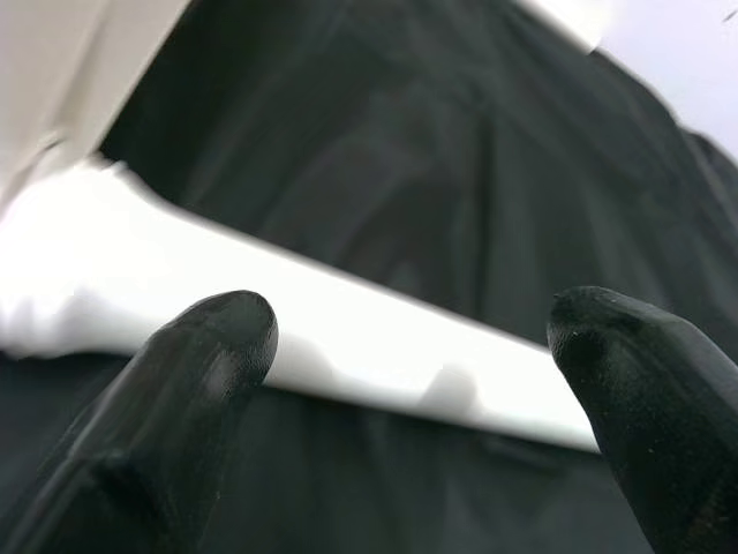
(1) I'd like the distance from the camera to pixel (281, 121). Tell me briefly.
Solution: The estimated depth of pixel (281, 121) from the camera is 20.1 centimeters.
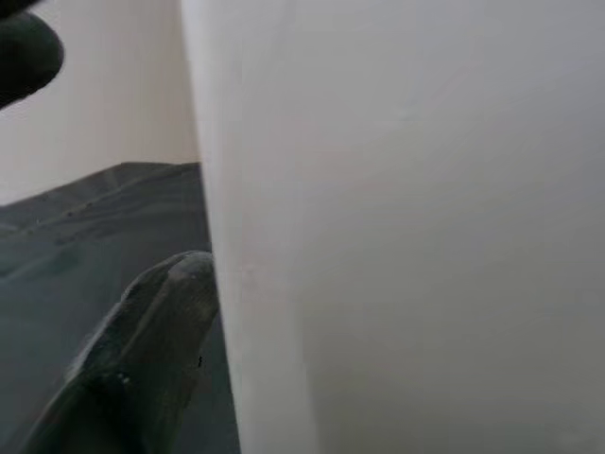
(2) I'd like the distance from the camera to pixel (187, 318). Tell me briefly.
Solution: The estimated depth of pixel (187, 318) from the camera is 7.4 centimeters.
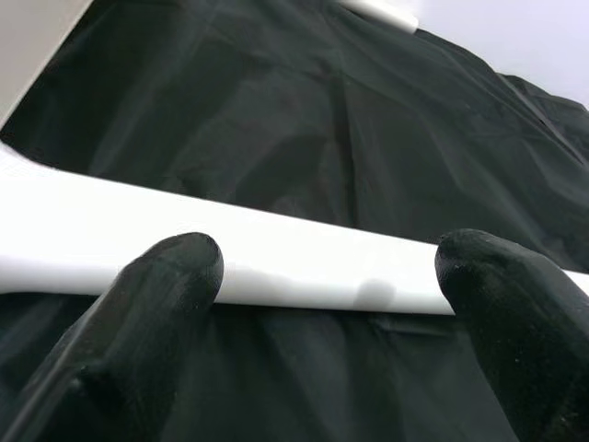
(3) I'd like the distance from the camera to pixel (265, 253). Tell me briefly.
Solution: The estimated depth of pixel (265, 253) from the camera is 13.1 centimeters.
